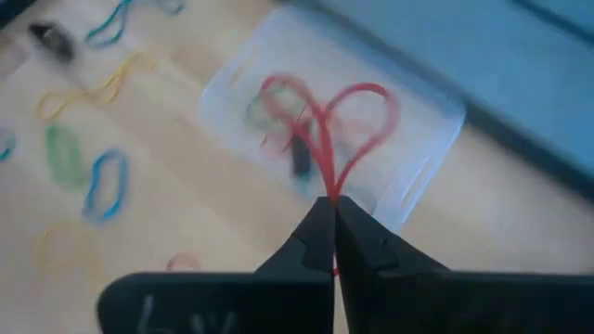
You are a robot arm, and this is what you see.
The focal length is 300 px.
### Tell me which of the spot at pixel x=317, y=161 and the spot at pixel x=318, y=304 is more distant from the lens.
the spot at pixel x=317, y=161

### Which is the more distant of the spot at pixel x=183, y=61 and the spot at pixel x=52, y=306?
the spot at pixel x=183, y=61

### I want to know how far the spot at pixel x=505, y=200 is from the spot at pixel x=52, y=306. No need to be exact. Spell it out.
forty-six centimetres

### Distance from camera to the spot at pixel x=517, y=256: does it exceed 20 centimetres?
yes

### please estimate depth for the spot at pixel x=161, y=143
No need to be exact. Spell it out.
thirty-two centimetres

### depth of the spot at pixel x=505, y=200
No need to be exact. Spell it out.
thirty-one centimetres

